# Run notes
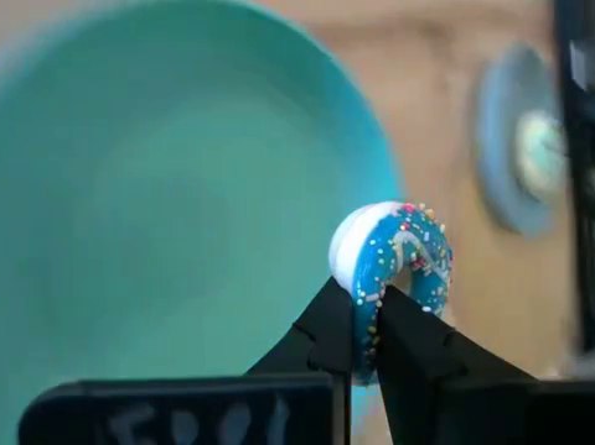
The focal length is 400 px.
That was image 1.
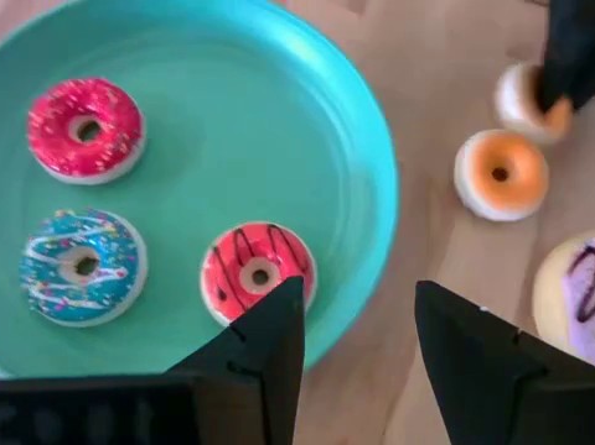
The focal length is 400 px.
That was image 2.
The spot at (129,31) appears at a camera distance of 20.9 centimeters.
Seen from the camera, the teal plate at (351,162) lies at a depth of 20.1 centimeters.
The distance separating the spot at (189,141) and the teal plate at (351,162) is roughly 8.1 centimeters.
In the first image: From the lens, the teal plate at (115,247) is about 13.7 centimeters away.
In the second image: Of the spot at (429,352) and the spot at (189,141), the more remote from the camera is the spot at (189,141).
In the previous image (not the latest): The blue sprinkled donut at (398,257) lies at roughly 9.6 centimeters from the camera.
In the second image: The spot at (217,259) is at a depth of 17.2 centimeters.
